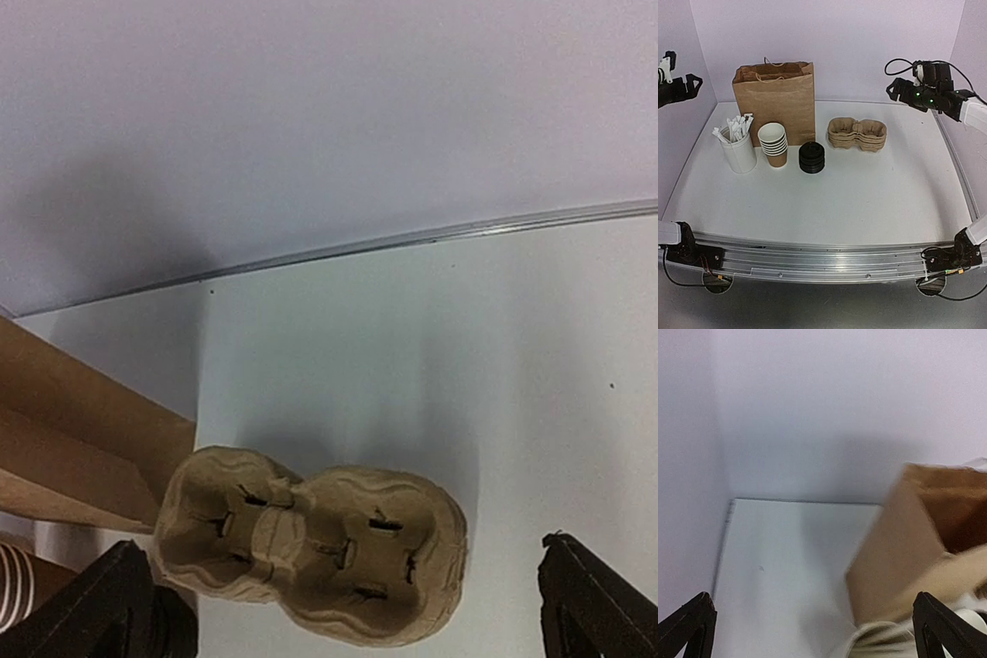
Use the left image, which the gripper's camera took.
> Check the distance from my fingertips to the pulp cup carriers near (315, 545). I need it in inches. Number only.
7.9
